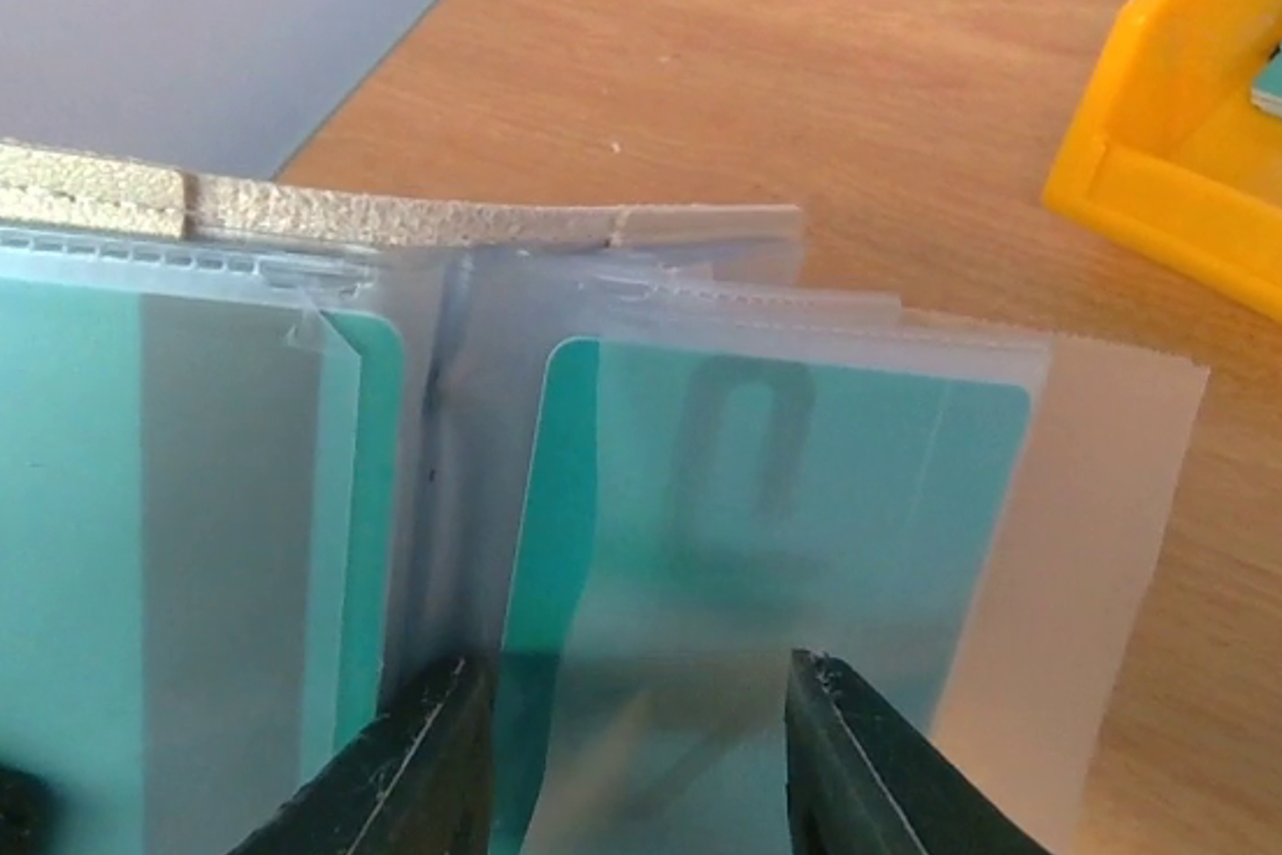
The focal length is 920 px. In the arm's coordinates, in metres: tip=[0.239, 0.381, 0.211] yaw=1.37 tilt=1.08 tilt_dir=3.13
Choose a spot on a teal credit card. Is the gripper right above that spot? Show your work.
Teal credit card: at (735, 509)
Going straight down, the gripper lands at: (638, 709)
Gap right in the image ≈ 0.016 m
Gap up in the image ≈ 0.013 m
Image right, in the arm's axes = (cos(yaw), sin(yaw)) = (cos(1.37), sin(1.37)) = (0.199, 0.980)
Image up, in the arm's axes = (-sin(yaw), cos(yaw)) = (-0.980, 0.199)
Move = gap right × image right + gap up × image up = 0.016 × (0.199, 0.980) + 0.013 × (-0.980, 0.199) = (-0.010, 0.018) m
Goal = tip + move = (0.239, 0.381) + (-0.010, 0.018) = (0.229, 0.399) m
Distance to move = √((-0.010)² + 0.018²) = 0.021 m
Lined up (within 0.02 m)? 0.021 ≥ 0.02, so no
